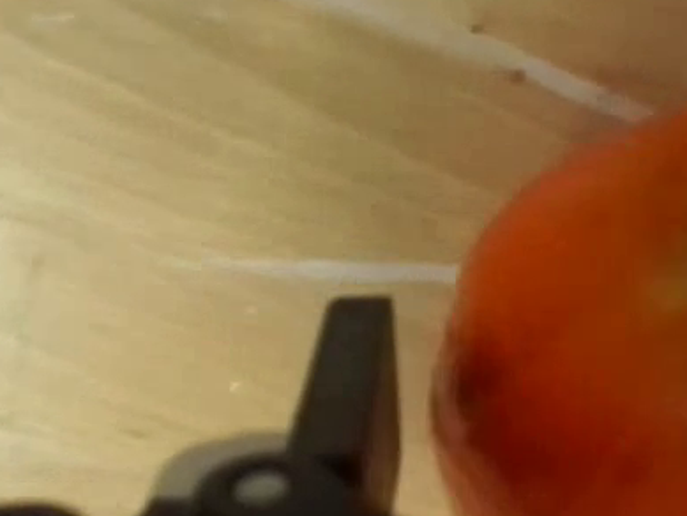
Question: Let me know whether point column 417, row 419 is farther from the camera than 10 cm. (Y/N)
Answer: Y

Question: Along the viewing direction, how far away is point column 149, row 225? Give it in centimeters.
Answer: Roughly 19.5 cm.

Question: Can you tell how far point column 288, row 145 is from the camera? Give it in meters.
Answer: Around 0.185 m.

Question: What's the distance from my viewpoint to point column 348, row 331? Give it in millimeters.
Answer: The depth is 144 mm.

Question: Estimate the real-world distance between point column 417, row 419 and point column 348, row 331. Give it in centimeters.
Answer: Just about 5.9 cm.

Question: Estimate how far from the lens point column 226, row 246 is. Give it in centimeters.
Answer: Around 19.4 cm.

